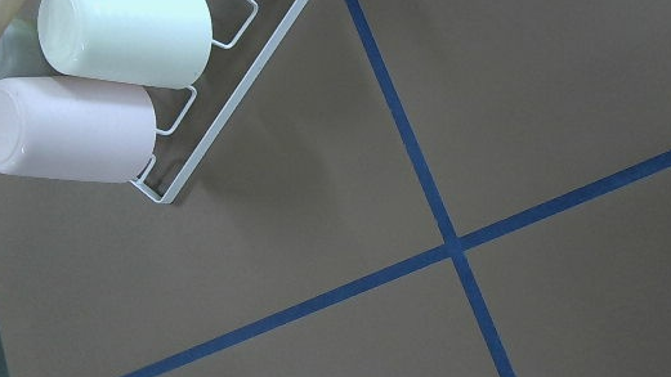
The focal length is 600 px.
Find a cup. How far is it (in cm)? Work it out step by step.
Position in the image: (45, 126)
Endpoints: (62, 179), (69, 78)
Span in pixels = sqrt((69 - 62)^2 + (179 - 78)^2) = 101 px
Physical span ≈ 6.4 cm
Distance = focal length * physical span / span in pixels = 600 * 6.4 / 101 = 38.0 cm
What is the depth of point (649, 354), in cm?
38.1
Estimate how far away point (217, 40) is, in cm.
50.1
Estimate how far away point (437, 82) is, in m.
0.446
